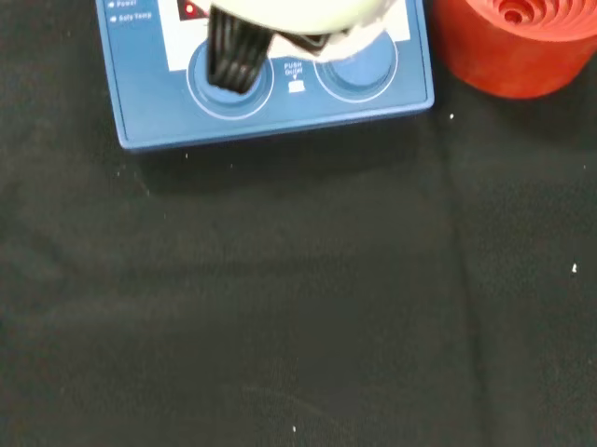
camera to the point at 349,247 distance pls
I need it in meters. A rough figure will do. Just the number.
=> 0.29
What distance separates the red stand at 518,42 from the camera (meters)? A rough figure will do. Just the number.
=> 0.29
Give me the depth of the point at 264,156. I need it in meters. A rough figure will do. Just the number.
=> 0.31
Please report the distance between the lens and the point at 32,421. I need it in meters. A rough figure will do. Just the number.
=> 0.26
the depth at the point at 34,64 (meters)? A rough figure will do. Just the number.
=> 0.32
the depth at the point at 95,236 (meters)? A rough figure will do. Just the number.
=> 0.29
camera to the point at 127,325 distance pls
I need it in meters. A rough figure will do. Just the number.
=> 0.28
